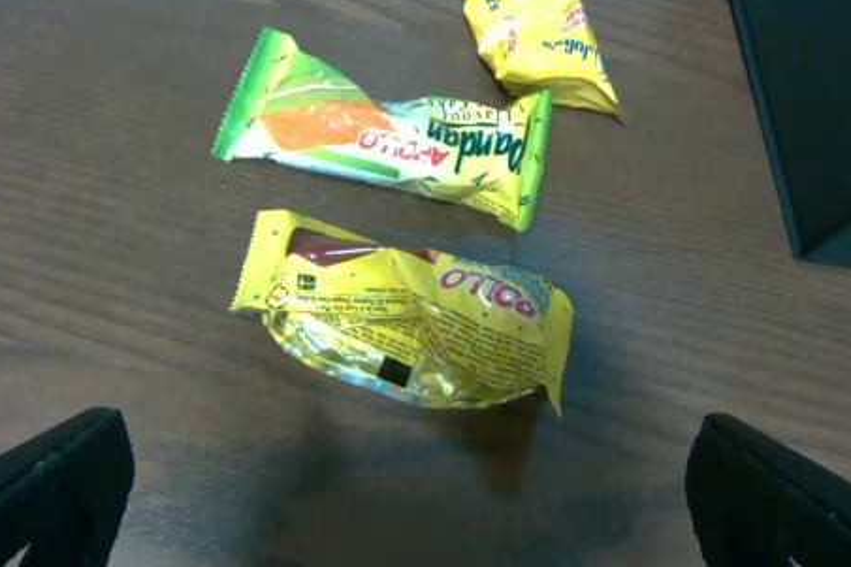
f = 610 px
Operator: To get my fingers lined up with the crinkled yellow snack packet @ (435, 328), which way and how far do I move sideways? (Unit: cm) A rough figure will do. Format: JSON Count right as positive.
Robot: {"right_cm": 1}
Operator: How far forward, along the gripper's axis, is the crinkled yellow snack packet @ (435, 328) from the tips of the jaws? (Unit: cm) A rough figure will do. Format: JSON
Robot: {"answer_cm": 8}
